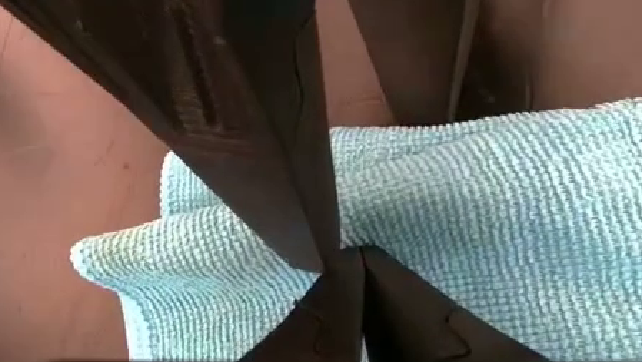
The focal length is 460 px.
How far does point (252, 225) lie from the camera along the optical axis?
92 millimetres

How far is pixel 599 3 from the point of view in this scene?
13.4 cm

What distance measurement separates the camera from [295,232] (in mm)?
87

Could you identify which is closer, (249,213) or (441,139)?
(249,213)

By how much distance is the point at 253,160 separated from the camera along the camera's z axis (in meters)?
0.073

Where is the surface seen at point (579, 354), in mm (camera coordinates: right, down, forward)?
(53, 36, 95)

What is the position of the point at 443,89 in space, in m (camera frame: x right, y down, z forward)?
(0.032, -0.024, 0.120)

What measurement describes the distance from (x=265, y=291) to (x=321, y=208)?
49 millimetres

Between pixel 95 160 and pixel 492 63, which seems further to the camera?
pixel 95 160

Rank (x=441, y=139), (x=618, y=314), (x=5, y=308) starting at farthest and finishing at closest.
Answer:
(x=5, y=308) > (x=441, y=139) > (x=618, y=314)

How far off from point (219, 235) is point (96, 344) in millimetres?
67

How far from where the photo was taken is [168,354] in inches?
5.18

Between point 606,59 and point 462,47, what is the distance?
4.5cm

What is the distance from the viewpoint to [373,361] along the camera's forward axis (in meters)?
0.091

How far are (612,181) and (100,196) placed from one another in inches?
6.41

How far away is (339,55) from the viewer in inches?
6.21

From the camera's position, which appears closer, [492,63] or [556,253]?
[556,253]

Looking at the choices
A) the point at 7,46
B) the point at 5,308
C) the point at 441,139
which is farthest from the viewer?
the point at 7,46

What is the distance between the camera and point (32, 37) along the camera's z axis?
224 mm

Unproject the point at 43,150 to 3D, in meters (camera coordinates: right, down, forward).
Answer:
(-0.117, -0.013, 0.192)

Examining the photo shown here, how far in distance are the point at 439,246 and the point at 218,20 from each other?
0.077m

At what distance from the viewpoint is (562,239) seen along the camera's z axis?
0.330ft

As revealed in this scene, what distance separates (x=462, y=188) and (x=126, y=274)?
9.3cm
